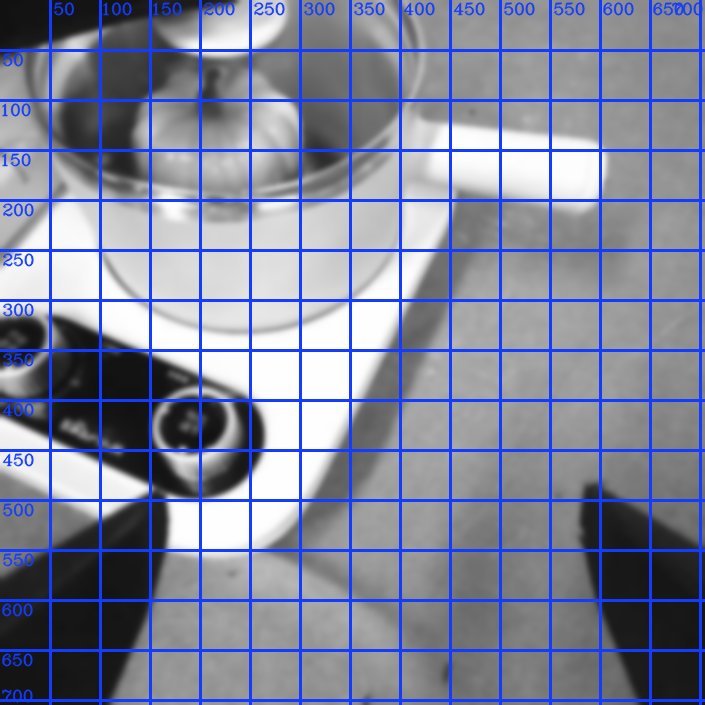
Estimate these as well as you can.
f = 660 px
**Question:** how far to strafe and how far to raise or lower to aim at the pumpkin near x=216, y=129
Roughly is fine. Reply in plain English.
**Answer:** 7 cm left and 6 cm up to line up with the pumpkin near x=216, y=129.

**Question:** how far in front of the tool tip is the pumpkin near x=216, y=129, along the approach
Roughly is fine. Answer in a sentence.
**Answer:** I'd say 21 cm.

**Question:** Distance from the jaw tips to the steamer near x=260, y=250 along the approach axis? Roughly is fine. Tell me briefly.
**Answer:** Approx. 15 cm.

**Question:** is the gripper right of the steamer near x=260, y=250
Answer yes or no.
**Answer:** yes

